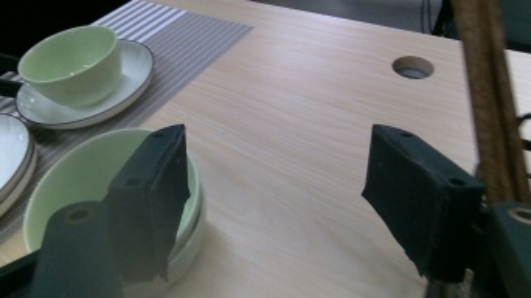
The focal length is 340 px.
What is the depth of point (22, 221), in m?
0.329
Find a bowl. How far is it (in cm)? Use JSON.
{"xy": [75, 47], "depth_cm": 46.2}
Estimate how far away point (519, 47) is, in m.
0.795
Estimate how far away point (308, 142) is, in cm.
35.7
